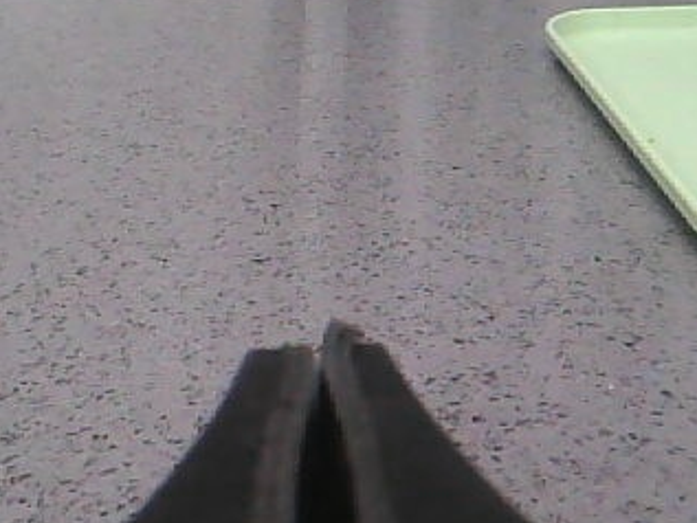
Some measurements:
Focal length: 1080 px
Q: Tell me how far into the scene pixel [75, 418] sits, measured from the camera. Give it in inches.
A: 10.3
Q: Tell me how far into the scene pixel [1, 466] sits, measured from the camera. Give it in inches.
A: 9.7
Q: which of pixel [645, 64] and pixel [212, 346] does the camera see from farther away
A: pixel [645, 64]
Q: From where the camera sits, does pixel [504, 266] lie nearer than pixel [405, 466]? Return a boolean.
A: False
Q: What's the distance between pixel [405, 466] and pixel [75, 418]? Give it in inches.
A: 7.4
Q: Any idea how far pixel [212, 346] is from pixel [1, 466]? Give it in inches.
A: 2.5
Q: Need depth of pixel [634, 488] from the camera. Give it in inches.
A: 9.5
